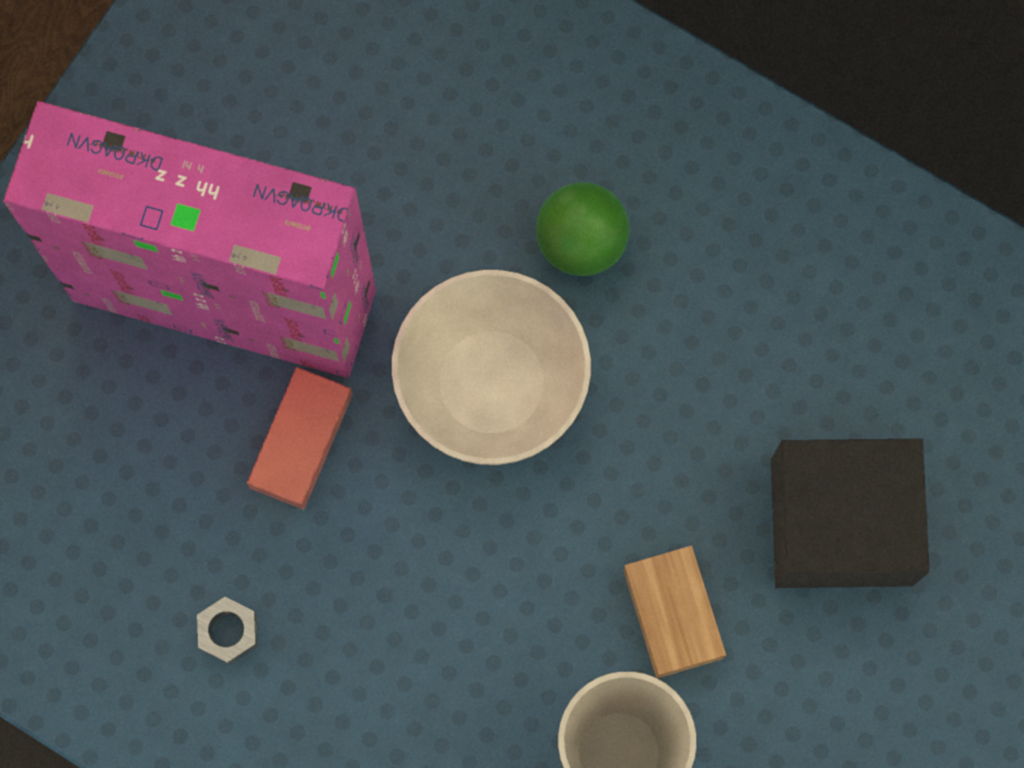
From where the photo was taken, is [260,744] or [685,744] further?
[260,744]

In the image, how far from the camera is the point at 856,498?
1346 mm

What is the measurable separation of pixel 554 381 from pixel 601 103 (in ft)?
0.576

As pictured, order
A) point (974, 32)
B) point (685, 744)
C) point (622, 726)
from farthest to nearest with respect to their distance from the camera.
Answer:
point (974, 32)
point (622, 726)
point (685, 744)

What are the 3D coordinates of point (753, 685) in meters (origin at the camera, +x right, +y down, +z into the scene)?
(0.137, 0.171, 1.383)

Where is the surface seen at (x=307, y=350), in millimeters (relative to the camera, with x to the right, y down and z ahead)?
(-116, -19, 1377)

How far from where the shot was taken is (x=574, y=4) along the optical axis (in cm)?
147.1

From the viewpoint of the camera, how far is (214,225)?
1228 millimetres

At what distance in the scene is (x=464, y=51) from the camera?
4.806 feet

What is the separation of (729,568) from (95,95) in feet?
1.545

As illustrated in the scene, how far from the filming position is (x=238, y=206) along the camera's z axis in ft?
4.037

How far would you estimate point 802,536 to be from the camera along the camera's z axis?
4.400 feet

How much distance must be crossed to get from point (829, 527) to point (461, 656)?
0.728ft

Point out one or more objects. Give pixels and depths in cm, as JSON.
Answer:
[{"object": "nut", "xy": [221, 611], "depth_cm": 137.4}, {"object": "bowl", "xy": [491, 367], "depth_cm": 141.8}]

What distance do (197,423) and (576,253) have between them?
0.793ft

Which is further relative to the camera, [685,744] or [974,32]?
[974,32]

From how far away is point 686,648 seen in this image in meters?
1.365

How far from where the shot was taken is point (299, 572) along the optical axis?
54.96 inches
